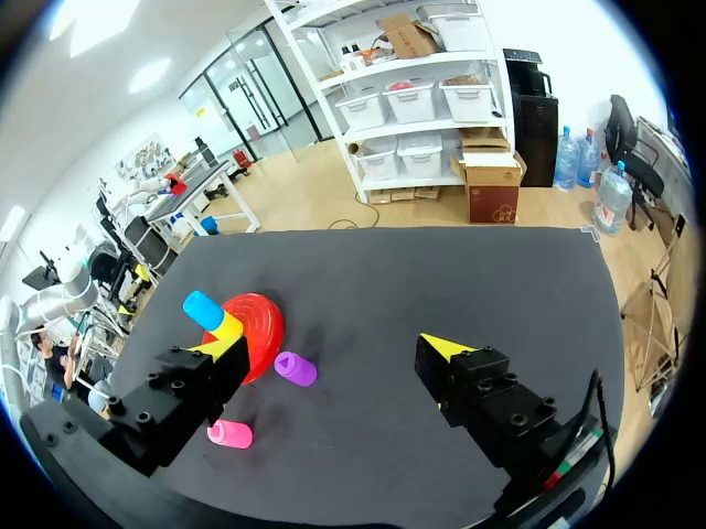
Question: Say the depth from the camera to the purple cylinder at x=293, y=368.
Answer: Its depth is about 24.7 cm.

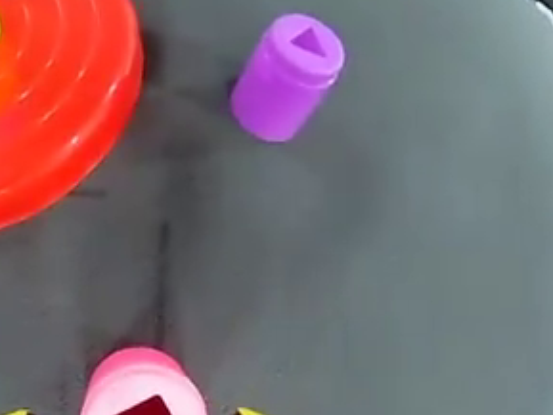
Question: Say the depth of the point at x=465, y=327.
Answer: Its depth is about 20.3 cm.

